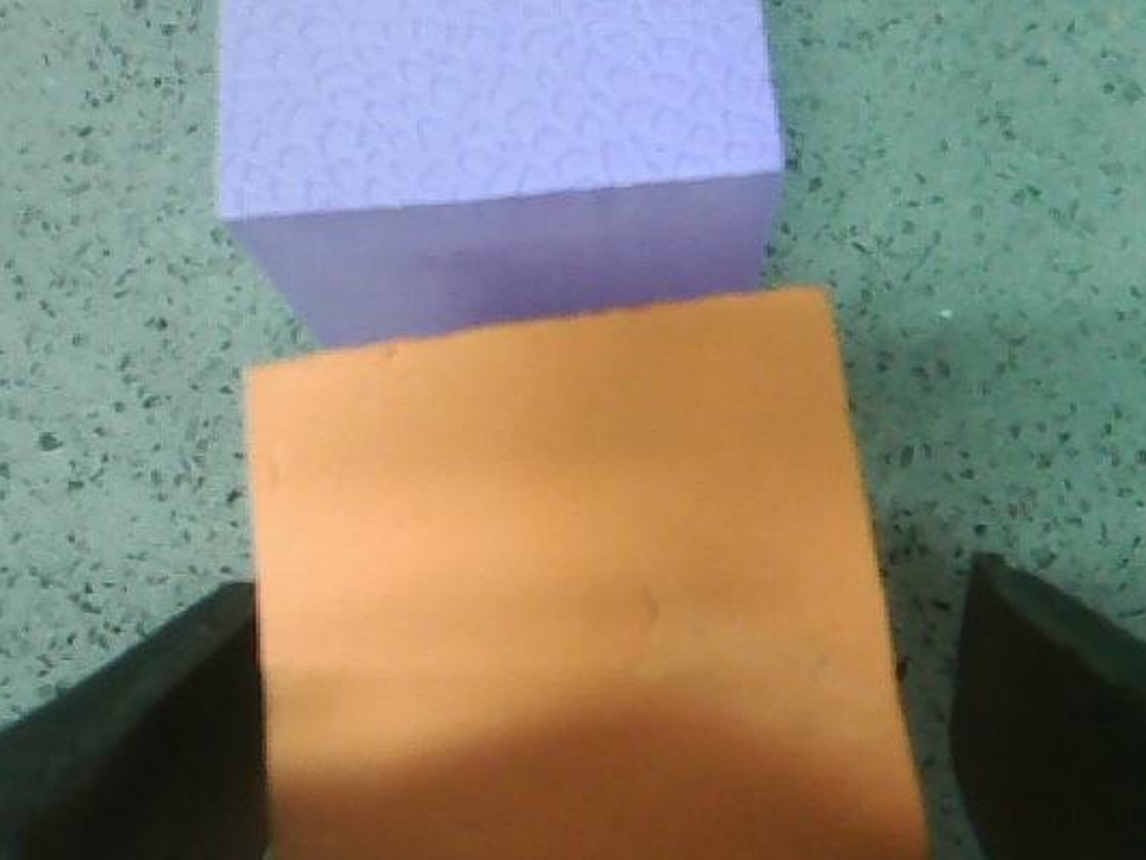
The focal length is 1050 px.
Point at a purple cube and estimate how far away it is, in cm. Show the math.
Pixel: (484, 125)
Opposite edges: (220, 138), (779, 138)
Apparent size = 779 - 220 = 559 px
Real size ≈ 6.0 cm
Depth = focal length * real size / apparent size = 1050 * 6.0 / 559 = 11.3 cm
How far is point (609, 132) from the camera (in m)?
0.113
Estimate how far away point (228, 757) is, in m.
0.095
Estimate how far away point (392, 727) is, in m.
0.093
